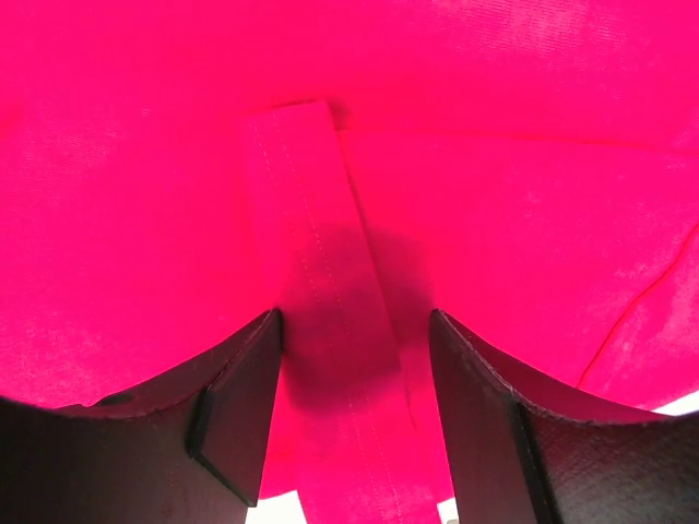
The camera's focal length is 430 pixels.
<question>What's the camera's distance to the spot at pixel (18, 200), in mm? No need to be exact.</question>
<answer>131mm</answer>
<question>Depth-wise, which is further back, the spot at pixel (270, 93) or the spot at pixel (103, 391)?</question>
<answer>the spot at pixel (103, 391)</answer>
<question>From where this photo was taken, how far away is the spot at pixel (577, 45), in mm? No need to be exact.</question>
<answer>124mm</answer>
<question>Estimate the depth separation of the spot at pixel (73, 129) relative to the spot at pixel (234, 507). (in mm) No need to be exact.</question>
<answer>32mm</answer>
